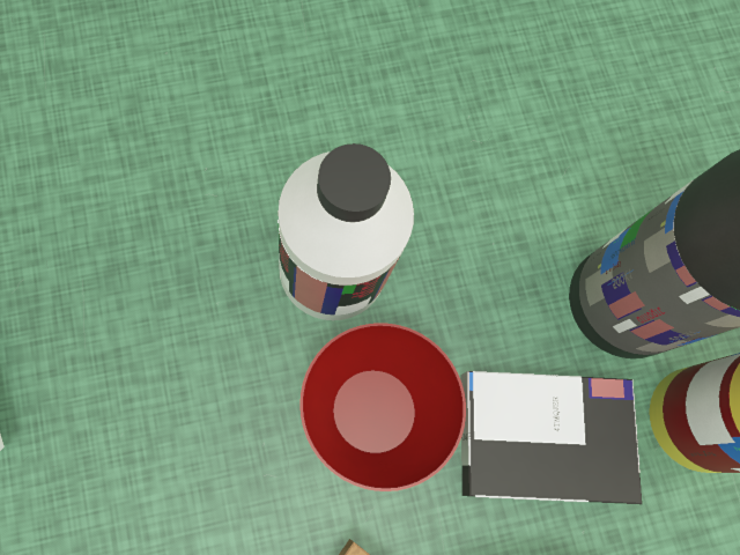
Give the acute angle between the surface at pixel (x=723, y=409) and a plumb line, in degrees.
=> ~0°
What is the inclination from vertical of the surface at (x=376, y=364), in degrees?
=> ~34°
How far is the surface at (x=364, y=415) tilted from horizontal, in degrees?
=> ~0°
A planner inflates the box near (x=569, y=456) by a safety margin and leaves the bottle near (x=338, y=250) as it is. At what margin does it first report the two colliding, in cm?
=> ~6.4 cm
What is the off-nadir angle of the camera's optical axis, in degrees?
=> ~17°
